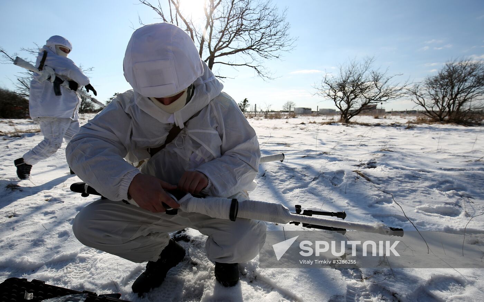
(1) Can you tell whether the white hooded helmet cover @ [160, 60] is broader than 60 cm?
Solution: No
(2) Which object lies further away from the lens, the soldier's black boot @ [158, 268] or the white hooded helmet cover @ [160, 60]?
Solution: soldier's black boot
